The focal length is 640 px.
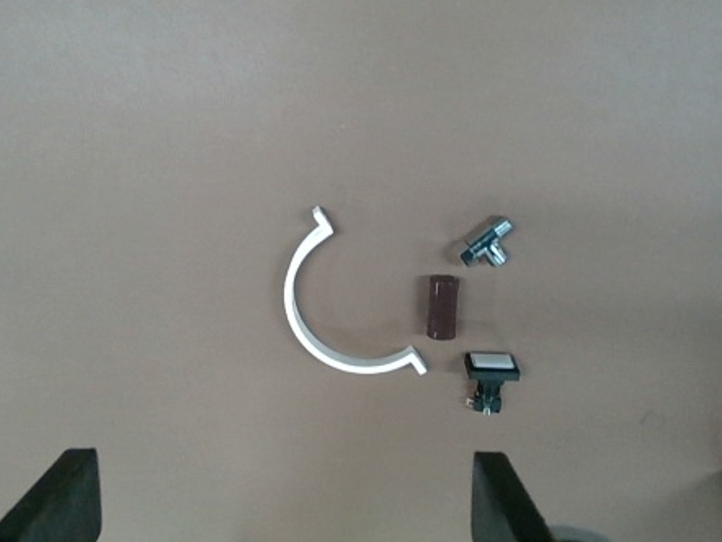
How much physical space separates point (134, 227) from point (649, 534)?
65.0 centimetres

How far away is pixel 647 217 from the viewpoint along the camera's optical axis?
0.636 metres

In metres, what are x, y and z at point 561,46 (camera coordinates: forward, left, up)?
(0.594, -0.187, 0.211)

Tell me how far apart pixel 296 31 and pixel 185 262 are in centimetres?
25.4

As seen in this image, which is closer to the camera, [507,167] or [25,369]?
[507,167]

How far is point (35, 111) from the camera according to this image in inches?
23.70

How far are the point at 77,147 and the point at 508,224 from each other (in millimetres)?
432

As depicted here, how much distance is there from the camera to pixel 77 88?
59.7cm

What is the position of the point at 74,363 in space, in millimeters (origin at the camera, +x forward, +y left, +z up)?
(668, 309, -99)

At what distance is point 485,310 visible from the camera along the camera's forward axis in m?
0.658

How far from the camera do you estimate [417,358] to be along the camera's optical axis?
2.125 ft

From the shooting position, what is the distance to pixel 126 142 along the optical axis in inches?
24.05

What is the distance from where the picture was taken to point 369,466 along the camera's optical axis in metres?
0.701

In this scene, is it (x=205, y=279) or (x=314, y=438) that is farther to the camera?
(x=314, y=438)

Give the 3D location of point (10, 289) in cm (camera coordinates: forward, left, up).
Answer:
(64.7, 37.0, -2.0)

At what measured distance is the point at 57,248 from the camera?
637 millimetres

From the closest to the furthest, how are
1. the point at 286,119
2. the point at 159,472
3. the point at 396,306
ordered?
1. the point at 286,119
2. the point at 396,306
3. the point at 159,472

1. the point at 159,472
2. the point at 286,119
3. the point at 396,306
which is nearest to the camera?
the point at 286,119

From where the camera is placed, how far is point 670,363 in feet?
2.214

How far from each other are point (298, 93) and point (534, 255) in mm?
284

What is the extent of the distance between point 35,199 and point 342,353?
13.88 inches

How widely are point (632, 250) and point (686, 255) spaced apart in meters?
0.054

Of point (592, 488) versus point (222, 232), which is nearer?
point (222, 232)
